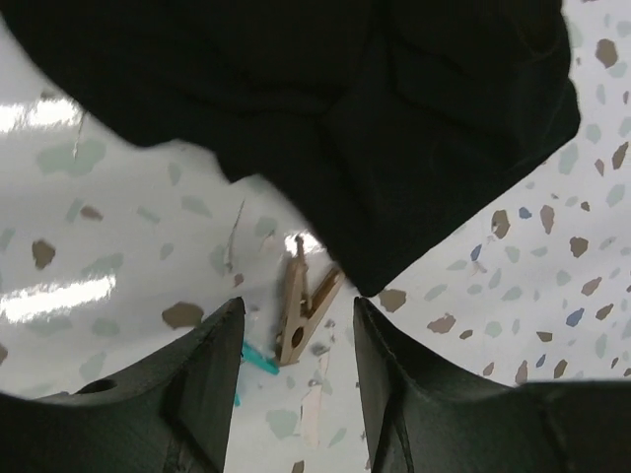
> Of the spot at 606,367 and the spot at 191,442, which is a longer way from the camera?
The spot at 606,367.
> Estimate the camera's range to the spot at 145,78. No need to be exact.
Approx. 144 mm.
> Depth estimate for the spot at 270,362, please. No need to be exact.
Approx. 205 mm.
